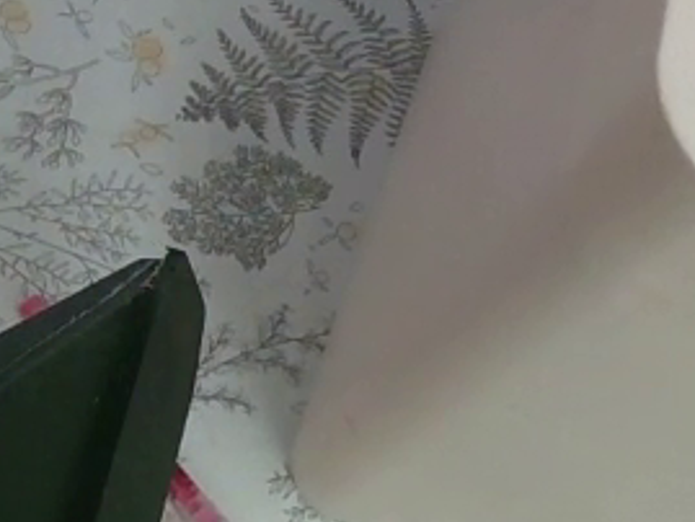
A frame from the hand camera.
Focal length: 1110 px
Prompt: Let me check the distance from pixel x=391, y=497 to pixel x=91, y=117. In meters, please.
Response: 0.208 meters.

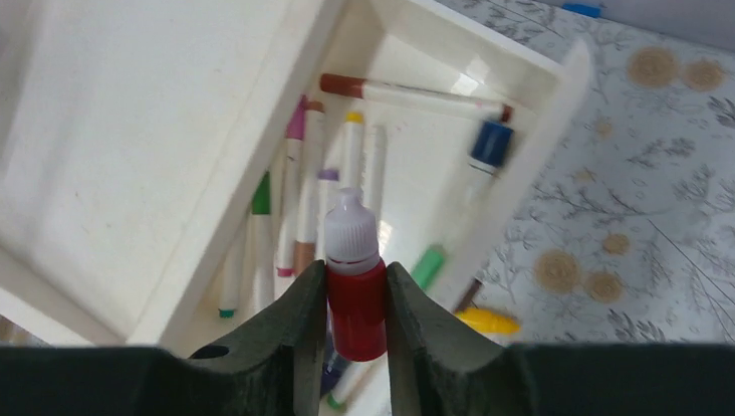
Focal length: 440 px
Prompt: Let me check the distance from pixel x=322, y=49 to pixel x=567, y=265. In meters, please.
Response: 0.294 meters.

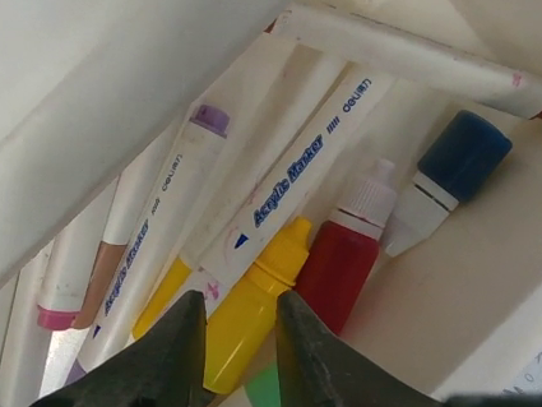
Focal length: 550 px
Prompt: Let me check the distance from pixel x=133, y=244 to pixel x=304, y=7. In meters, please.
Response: 0.086 meters.

